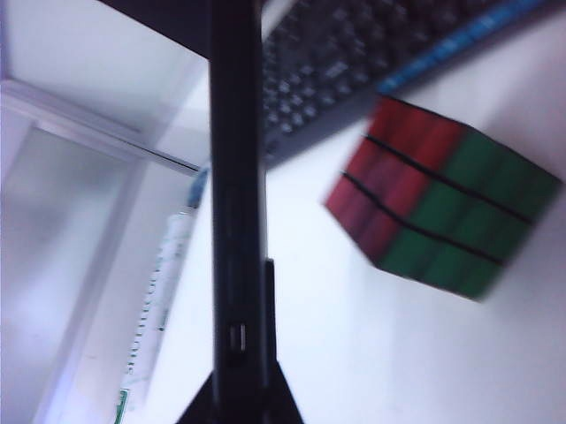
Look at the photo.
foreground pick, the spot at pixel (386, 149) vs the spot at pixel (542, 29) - the spot at pixel (386, 149)
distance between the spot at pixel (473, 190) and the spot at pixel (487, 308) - 56 mm
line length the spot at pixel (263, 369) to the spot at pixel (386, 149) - 103 mm
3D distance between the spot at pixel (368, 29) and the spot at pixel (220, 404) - 257 mm
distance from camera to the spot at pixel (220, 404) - 83 mm
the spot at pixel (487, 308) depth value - 166 mm
